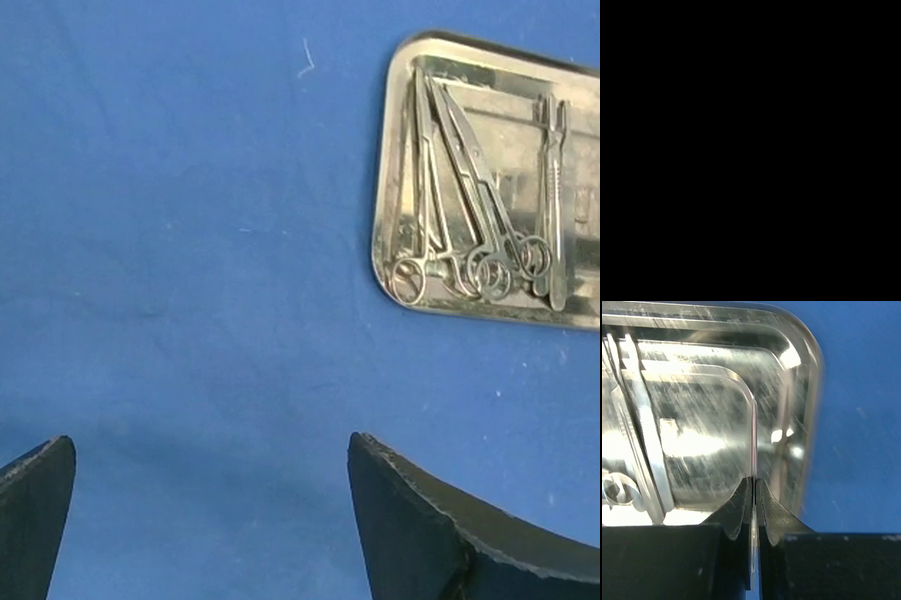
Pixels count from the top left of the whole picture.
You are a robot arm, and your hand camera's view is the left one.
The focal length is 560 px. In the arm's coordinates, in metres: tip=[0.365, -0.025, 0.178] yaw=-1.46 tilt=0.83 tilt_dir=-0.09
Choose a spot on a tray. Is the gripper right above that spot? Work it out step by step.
Tray: pixel (388, 160)
Where the gripper would land: (159, 384)
Gap right in the picture ≈ 0.133 m
Gap up in the picture ≈ 0.131 m
Picture right, in the arm's axes = (cos(yaw), sin(yaw)) = (cos(-1.46), sin(-1.46)) = (0.111, -0.994)
Picture up, in the arm's axes = (-sin(yaw), cos(yaw)) = (0.994, 0.111)
Move = gap right × picture right + gap up × picture up = 0.133 × (0.111, -0.994) + 0.131 × (0.994, 0.111) = (0.145, -0.118) m
New position = tip + move = (0.365, -0.025) + (0.145, -0.118) = (0.510, -0.143) m
Length of the move = √(0.145² + (-0.118)²) = 0.187 m
Lined up (within 0.02 m)? 0.187 ≥ 0.02, so no
